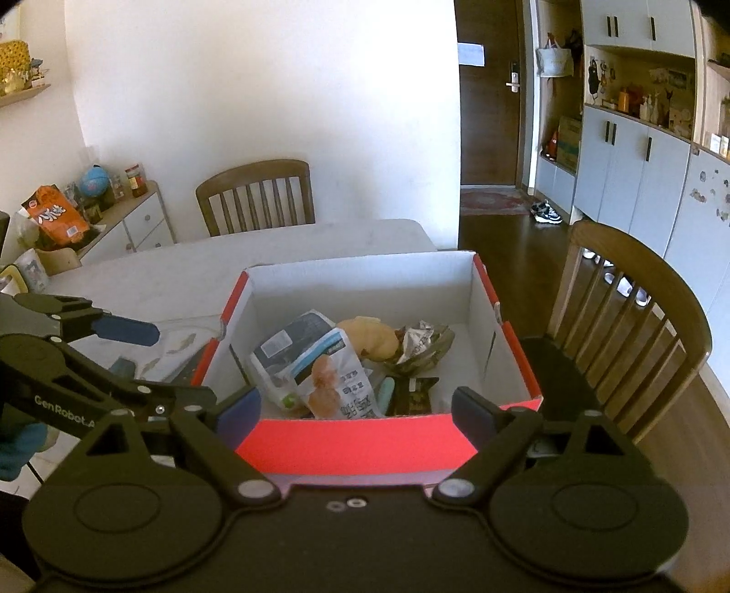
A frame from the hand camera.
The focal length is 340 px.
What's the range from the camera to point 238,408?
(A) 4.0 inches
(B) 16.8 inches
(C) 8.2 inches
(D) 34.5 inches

(A)

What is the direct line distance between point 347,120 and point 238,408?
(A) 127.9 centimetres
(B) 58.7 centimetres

(A)

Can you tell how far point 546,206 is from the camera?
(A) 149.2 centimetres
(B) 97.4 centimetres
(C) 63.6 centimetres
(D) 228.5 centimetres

(D)

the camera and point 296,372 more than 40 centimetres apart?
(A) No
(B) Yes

(A)

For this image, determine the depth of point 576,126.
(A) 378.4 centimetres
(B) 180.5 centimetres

(B)

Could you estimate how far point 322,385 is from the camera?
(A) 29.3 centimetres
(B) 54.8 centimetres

(A)

